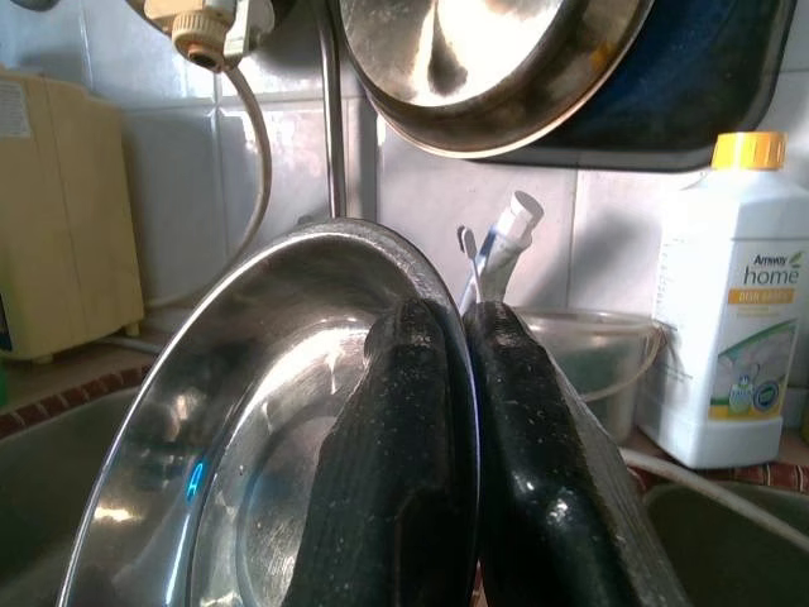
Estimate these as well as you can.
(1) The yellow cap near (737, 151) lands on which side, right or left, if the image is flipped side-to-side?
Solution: Left
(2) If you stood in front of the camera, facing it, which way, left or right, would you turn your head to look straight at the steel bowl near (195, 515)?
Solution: Right
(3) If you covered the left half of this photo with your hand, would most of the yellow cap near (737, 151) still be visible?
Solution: Yes
